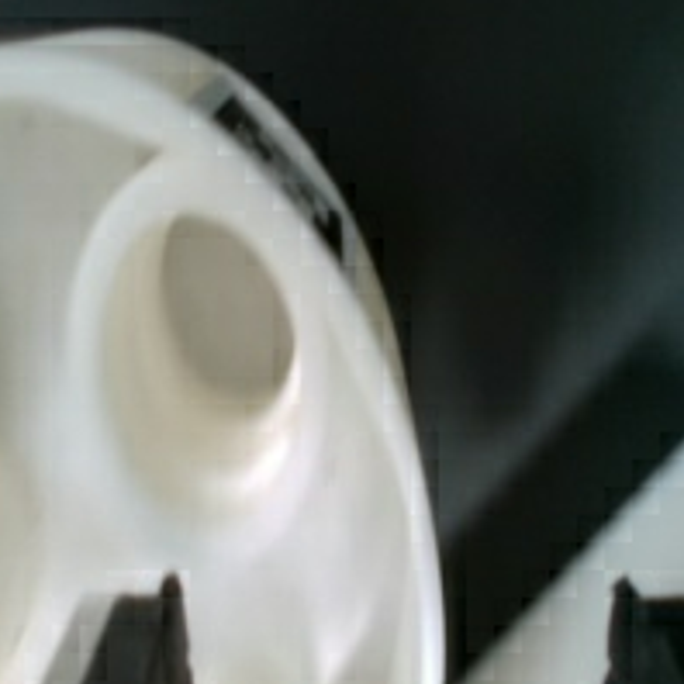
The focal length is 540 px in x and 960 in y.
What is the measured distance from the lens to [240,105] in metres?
0.09

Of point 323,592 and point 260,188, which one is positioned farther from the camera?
point 323,592

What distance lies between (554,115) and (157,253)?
2.74 inches

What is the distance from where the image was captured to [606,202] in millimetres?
97

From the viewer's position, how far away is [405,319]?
0.330 ft

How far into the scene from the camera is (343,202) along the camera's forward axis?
3.75 inches

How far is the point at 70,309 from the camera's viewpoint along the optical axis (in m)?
0.09

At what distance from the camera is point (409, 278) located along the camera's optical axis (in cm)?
9.9

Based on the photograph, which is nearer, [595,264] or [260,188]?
[260,188]

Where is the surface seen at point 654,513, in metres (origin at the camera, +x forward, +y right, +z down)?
(0.105, 0.061, 0.019)

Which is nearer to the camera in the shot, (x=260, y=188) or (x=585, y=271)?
(x=260, y=188)

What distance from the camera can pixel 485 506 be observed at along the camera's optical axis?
0.11 metres

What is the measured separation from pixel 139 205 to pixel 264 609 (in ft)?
0.15

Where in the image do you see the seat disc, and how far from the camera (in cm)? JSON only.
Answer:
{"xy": [177, 378], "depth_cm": 9.8}

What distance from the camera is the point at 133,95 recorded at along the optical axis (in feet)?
0.21

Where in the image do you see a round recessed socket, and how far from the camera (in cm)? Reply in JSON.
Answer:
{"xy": [229, 309], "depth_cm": 9.6}

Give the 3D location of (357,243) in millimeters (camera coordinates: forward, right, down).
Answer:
(96, 3, -10)
